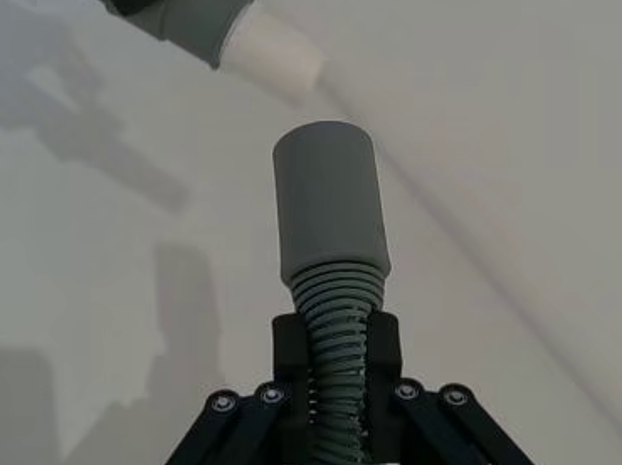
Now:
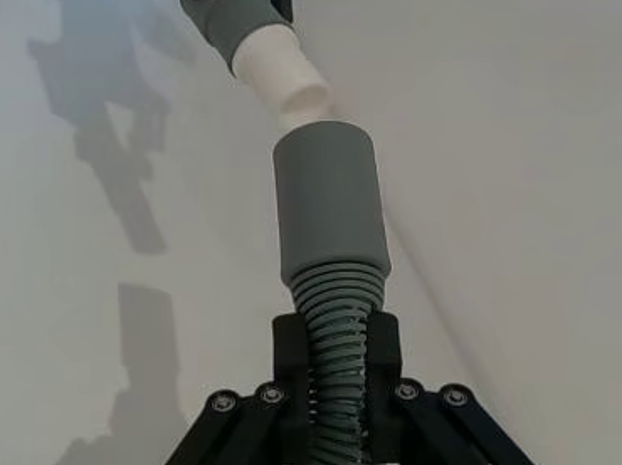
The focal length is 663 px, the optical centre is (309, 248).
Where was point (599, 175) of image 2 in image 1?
out of view
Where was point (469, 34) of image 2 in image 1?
out of view
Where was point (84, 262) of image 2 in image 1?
out of view
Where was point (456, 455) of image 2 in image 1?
on the gripper
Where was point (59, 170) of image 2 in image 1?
out of view
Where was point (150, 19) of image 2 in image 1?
out of view
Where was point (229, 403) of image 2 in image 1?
on the gripper
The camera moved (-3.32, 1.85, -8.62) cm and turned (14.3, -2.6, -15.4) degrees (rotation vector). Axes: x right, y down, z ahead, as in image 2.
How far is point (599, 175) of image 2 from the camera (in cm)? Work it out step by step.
Same point in image 1: out of view, so can't triangulate
Estimated depth ~ 50.5 cm
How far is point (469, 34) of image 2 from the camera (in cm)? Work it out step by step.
Same point in image 1: out of view, so can't triangulate
Estimated depth ~ 60.7 cm
